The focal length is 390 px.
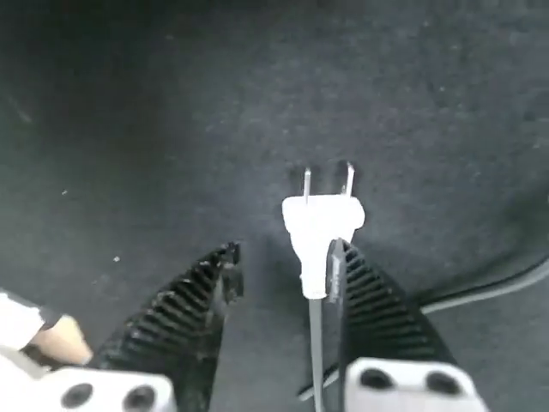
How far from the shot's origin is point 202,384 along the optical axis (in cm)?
9.3

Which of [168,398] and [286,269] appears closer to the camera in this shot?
[168,398]

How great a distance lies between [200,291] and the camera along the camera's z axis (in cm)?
10.7

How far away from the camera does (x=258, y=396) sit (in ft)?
0.615

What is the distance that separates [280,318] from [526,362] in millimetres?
97

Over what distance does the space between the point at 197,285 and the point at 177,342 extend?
0.067ft

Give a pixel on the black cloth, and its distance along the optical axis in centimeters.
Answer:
[129, 103], 11.8 centimeters

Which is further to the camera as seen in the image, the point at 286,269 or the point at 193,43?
the point at 286,269

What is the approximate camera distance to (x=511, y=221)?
0.395 feet

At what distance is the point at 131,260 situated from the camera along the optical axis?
0.502 feet

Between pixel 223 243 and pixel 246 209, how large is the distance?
1.8cm

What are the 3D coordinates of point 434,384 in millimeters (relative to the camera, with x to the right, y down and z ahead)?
(31, 35, 74)

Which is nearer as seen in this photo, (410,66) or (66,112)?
(410,66)

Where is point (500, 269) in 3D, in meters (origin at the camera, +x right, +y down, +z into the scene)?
(0.077, 0.023, 0.130)

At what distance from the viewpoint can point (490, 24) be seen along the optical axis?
0.093m

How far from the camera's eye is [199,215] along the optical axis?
5.39 inches

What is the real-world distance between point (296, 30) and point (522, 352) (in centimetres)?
14.4

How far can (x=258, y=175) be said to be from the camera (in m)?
0.125
